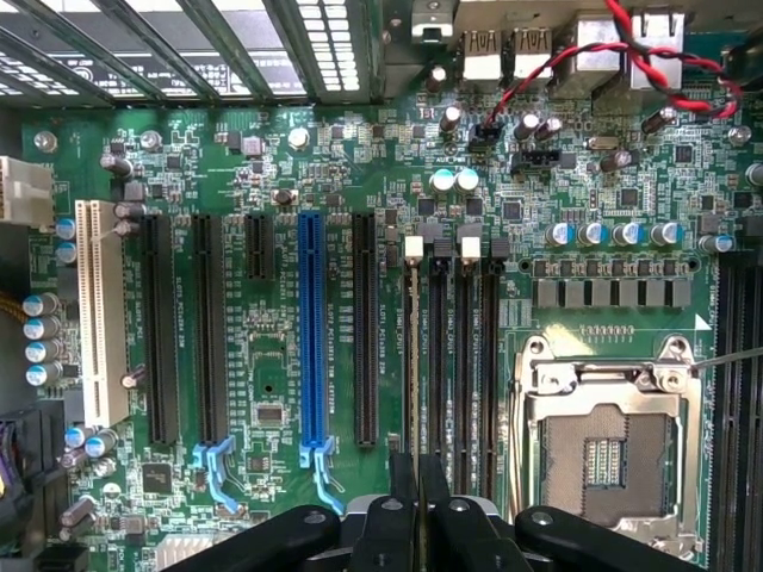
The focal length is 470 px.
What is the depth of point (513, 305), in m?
0.187
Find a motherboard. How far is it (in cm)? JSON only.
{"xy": [303, 294], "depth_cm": 18.1}
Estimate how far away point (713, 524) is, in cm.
19.1
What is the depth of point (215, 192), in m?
0.186
